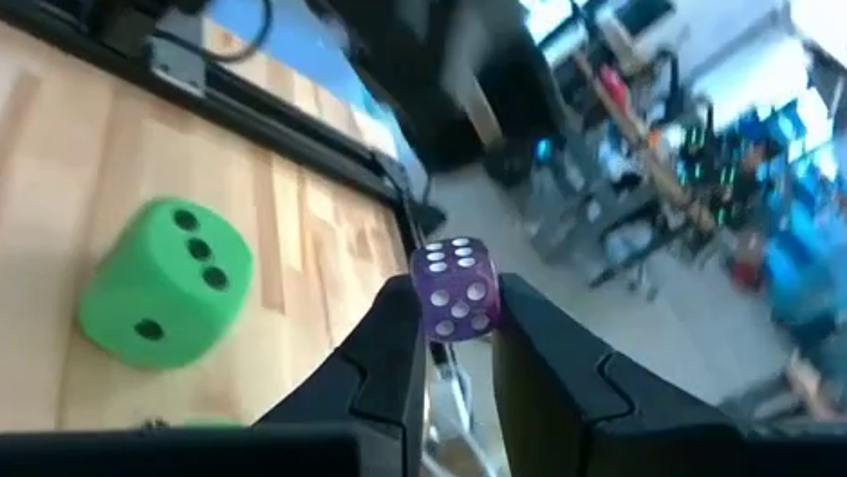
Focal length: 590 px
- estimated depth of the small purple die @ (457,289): 10 cm
